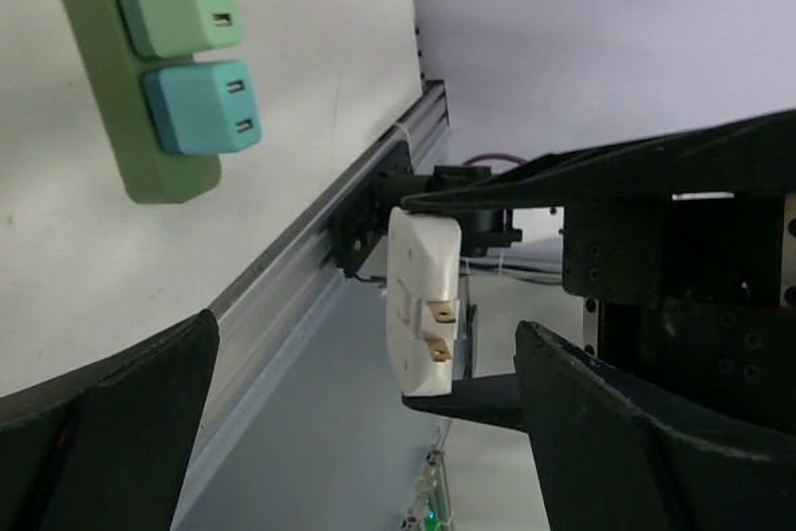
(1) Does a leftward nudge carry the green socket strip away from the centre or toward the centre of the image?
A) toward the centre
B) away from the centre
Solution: B
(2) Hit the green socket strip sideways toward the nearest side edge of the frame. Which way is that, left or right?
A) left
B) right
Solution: A
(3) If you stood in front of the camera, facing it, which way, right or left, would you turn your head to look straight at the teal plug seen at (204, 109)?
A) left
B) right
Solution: B
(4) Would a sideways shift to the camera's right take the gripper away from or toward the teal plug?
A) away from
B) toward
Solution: A
